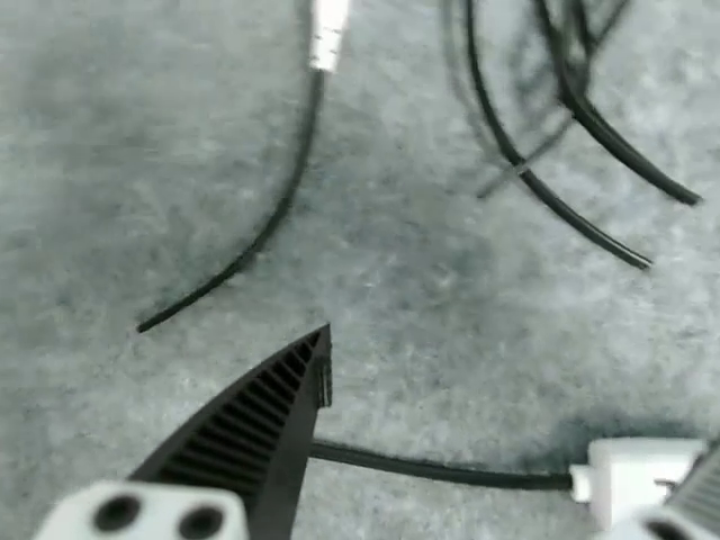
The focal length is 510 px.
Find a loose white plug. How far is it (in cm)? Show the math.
Pixel: (327, 28)
Edges: (311, 31), (342, 37)
Apparent size = √((342 − 311)² + (37 − 31)²) = 32 px
True size ≈ 1.2 cm
Depth = focal length × true size / apparent size = 510 × 1.2 / 32 = 19.1 cm
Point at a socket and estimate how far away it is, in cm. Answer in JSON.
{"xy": [635, 477], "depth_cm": 16.6}
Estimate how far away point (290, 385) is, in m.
0.116
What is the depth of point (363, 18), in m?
0.196
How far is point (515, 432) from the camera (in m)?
0.186
